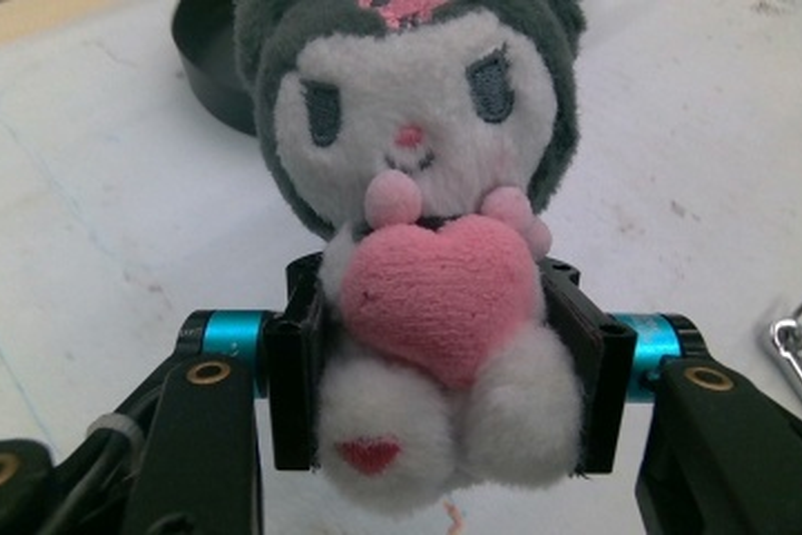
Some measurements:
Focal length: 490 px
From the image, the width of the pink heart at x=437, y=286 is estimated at 0.022 m.
